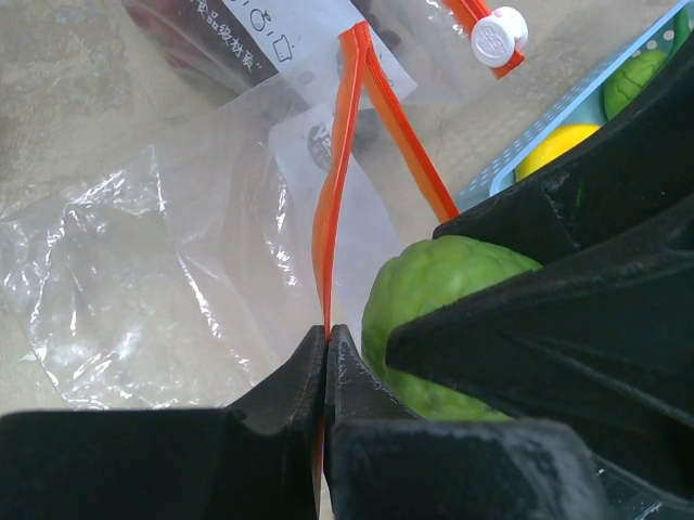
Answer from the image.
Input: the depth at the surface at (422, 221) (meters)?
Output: 0.363
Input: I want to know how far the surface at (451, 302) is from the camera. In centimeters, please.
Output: 12.4
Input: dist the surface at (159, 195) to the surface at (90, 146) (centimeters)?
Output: 5.5
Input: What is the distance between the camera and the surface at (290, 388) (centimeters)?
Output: 8.7
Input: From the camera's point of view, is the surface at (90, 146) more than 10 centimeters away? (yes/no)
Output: Yes.
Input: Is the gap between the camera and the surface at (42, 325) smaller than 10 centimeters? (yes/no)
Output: No.
